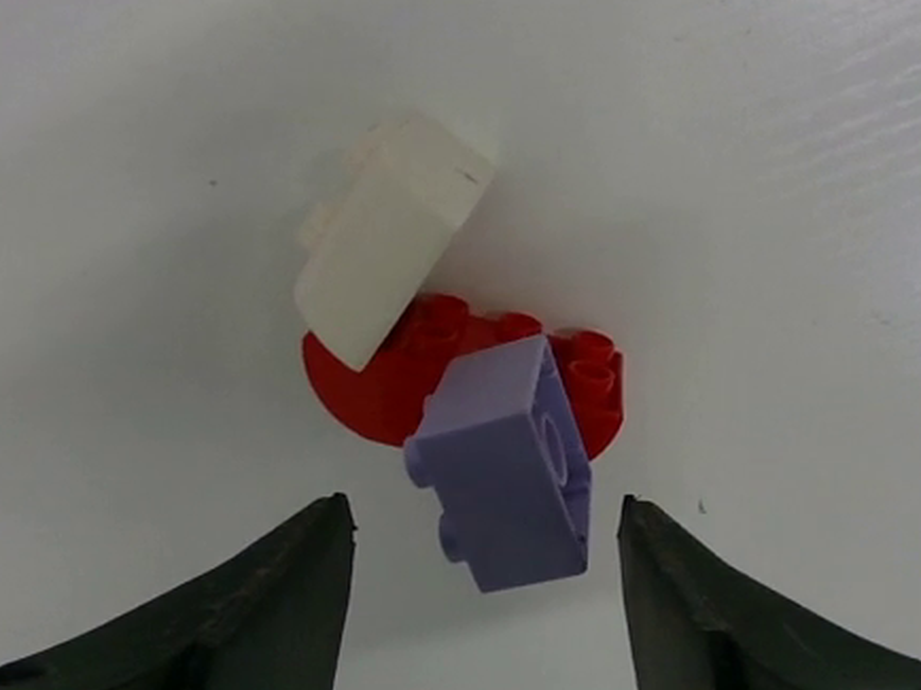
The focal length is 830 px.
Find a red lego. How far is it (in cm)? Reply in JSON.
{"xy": [376, 402], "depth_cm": 16.0}
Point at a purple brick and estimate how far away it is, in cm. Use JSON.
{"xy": [499, 449], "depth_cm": 12.7}
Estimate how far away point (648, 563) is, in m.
0.115
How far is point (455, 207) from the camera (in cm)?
13.8
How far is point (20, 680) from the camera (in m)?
0.069
